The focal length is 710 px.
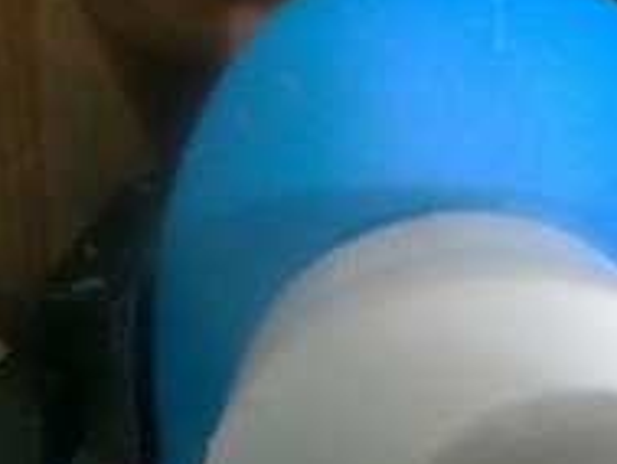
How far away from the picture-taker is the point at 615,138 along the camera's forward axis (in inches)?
2.90

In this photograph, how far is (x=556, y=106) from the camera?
0.07m

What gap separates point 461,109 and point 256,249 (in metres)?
0.03

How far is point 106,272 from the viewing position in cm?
7.8

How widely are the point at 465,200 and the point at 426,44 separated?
0.02 meters

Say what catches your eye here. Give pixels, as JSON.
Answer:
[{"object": "blue bottle", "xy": [445, 220]}, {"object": "white cap", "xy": [504, 416]}]

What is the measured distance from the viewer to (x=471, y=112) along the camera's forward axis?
7.1 cm

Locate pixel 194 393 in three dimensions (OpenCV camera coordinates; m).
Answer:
(-0.012, 0.018, 0.079)

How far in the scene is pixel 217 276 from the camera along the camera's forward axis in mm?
76

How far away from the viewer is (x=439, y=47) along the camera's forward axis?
72 millimetres

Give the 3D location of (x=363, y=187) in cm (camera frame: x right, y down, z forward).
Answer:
(0.6, -0.4, 7.1)

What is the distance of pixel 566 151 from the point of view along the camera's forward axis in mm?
72

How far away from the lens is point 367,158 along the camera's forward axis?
0.233ft

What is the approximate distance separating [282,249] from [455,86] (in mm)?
24
